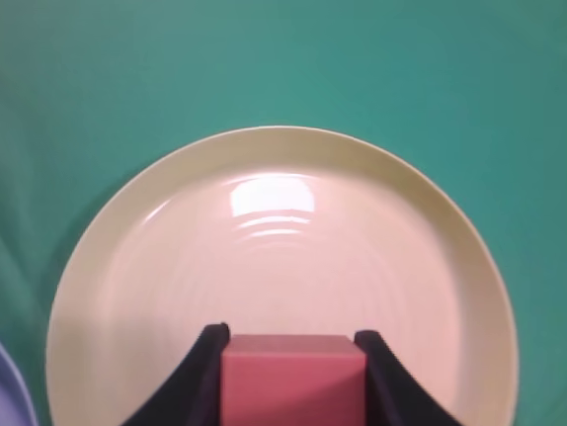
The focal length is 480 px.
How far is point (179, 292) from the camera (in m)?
0.25
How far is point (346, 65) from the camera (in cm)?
32.5
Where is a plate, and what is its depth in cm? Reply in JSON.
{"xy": [263, 229], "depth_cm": 26.5}
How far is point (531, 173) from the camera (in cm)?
28.6
